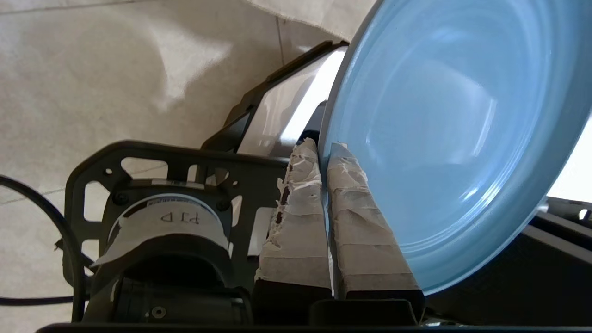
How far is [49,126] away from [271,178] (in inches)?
22.85

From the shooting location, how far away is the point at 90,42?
1.881 ft

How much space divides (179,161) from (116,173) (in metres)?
0.051

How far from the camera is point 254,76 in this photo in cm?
69.4

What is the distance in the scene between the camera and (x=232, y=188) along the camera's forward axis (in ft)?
0.925

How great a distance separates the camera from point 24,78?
564mm

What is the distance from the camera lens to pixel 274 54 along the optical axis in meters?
0.691

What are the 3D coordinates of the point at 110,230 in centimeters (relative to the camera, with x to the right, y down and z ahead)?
(-16.2, 5.5, 25.9)

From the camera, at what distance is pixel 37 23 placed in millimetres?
538

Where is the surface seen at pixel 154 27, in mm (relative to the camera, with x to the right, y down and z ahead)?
(-284, -278, 597)

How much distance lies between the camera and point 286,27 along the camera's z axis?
0.678 metres

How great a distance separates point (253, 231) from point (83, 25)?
0.546 meters

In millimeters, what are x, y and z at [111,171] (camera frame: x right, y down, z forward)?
(-154, 3, 248)

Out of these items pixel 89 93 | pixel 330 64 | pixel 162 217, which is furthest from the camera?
pixel 89 93

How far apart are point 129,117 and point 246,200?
492mm

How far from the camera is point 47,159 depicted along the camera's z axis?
626 millimetres

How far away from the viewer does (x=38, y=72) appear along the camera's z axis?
566 mm

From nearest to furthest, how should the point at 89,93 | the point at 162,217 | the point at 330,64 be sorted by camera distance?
the point at 162,217, the point at 330,64, the point at 89,93

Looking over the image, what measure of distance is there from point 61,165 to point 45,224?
0.154m

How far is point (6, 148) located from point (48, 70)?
0.603 ft

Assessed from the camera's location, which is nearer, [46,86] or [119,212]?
[119,212]

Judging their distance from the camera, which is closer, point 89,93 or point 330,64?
point 330,64
